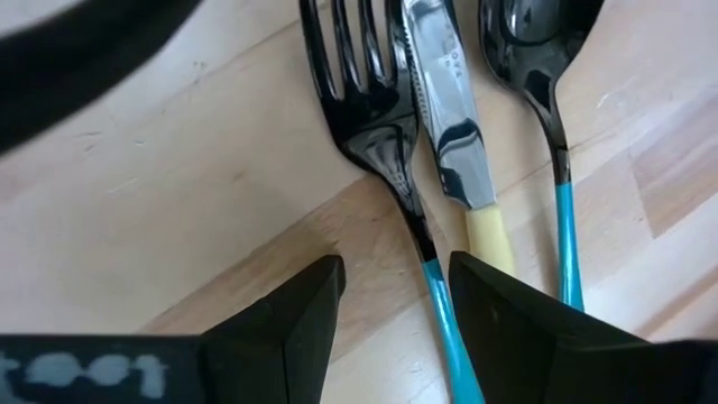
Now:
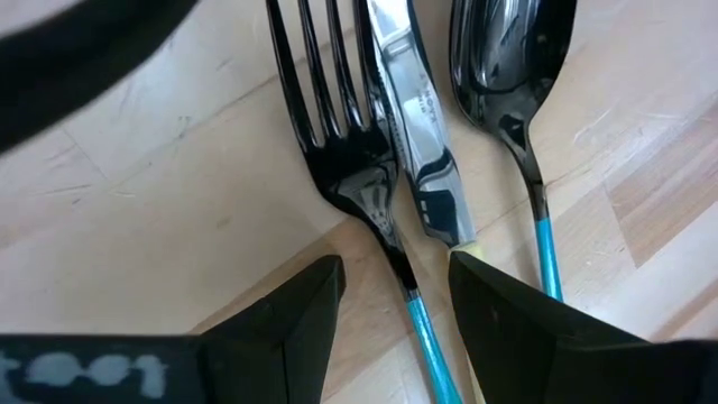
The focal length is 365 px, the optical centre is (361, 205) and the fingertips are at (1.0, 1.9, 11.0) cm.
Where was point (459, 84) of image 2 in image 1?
[488, 29]
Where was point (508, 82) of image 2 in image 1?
[539, 34]
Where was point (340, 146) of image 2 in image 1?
[359, 99]
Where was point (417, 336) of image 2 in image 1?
[432, 300]
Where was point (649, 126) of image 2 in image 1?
[678, 92]
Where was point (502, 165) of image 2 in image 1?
[525, 126]
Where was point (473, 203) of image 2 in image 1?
[495, 165]
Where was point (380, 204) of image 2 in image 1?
[399, 161]
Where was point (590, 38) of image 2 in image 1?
out of view
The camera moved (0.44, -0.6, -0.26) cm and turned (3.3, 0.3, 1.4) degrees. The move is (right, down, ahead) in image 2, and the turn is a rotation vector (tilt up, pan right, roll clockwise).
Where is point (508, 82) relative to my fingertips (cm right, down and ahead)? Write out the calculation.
Same point in image 1: (539, 34)
Lens distortion: small
With the camera's turn undone = (539, 34) rotated by (-3.3, -0.3, -1.4) degrees = (528, 55)
Parallax in y = 55 - 82 = -27 px
Pixels from centre = 55 - 205 = -150 px
Depth = (focal length * move down - pixels from centre * move ahead) / parallax = (365 * (-0.6) - (-150) * (-0.26)) / (-27) = (-219 - 39) / (-27) = -258 / (-27) = 9.6 cm
Right of the camera = (x - centre x) * depth / focal length = (508 - 361) * 9.6 / 365 = 3.9 cm
Down from the camera = (y - centre y) * depth / focal length = (82 - 205) * 9.6 / 365 = -3.2 cm
From the fingertips = (right, down, depth) - fingertips = (3.9, -3.2, 9.6) - (1.0, 1.9, 11.0) = (2.9, -5.1, -1.4) cm
Between the fingers? no
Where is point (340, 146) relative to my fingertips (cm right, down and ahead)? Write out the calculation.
Same point in image 1: (359, 99)
Lens distortion: small
With the camera's turn undone = (359, 99) rotated by (-3.3, -0.3, -1.4) degrees = (355, 122)
Parallax in y = 122 - 146 = -24 px
Pixels from centre = 122 - 205 = -83 px
Depth = (focal length * move down - pixels from centre * move ahead) / parallax = (365 * (-0.6) - (-83) * (-0.26)) / (-24) = (-219 - 21.58) / (-24) = -240.58 / (-24) = 10.0 cm
Right of the camera = (x - centre x) * depth / focal length = (340 - 361) * 10.0 / 365 = -0.6 cm
Down from the camera = (y - centre y) * depth / focal length = (146 - 205) * 10.0 / 365 = -1.6 cm
From the fingertips = (right, down, depth) - fingertips = (-0.6, -1.6, 10.0) - (1.0, 1.9, 11.0) = (-1.6, -3.5, -1.0) cm
Between the fingers? no
